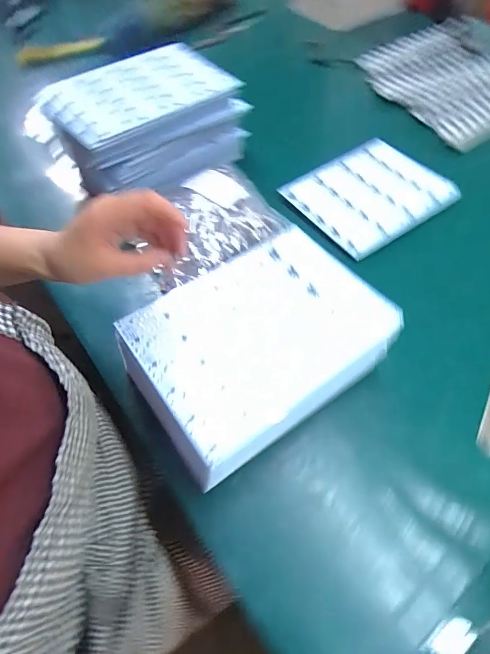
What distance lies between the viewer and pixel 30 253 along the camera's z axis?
333mm

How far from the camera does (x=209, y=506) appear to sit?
389 millimetres

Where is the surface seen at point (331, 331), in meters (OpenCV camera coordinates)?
(0.085, 0.004, 0.389)

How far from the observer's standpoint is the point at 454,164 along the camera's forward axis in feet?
2.195

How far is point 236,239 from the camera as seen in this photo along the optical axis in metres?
0.532

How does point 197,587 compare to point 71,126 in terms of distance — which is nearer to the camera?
point 197,587

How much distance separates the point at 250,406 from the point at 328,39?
0.912 meters

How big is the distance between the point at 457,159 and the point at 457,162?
1.4cm

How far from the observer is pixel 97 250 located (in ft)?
1.005

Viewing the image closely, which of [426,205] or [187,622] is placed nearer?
[187,622]

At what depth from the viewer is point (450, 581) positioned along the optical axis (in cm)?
35.7

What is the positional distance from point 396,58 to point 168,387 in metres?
0.870

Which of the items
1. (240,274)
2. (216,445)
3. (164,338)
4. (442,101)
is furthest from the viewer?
(442,101)

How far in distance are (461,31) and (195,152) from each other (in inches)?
28.73

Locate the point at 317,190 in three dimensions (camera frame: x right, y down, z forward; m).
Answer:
(0.115, -0.215, 0.625)

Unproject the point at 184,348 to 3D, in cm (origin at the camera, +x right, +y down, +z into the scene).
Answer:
(-5.8, 2.0, 37.6)

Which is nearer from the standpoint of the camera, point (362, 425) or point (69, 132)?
point (362, 425)

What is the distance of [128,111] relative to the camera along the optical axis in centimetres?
53.4

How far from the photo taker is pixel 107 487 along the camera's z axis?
1.391ft

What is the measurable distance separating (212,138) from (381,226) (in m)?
0.293

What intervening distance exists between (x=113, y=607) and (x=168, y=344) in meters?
0.282

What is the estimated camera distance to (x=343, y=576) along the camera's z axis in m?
0.365

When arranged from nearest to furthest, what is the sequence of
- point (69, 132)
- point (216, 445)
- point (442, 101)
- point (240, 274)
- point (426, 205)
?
point (216, 445) < point (240, 274) < point (69, 132) < point (426, 205) < point (442, 101)
